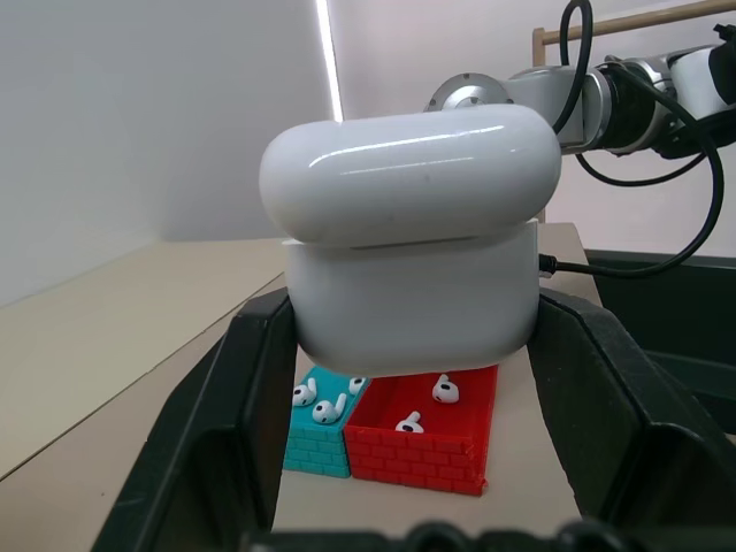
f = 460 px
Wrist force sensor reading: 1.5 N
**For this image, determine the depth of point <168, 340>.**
460 millimeters

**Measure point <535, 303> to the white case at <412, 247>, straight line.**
27 millimeters

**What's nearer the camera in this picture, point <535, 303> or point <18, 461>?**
Point <535, 303>

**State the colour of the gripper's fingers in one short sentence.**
The gripper's fingers are black.

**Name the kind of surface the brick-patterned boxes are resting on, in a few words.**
a beige tabletop

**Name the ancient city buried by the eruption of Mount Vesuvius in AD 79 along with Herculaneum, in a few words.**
Pompeii

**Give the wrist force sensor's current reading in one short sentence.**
The wrist force sensor reads 1.5 N.

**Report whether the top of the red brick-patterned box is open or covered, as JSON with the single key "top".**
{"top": "open"}

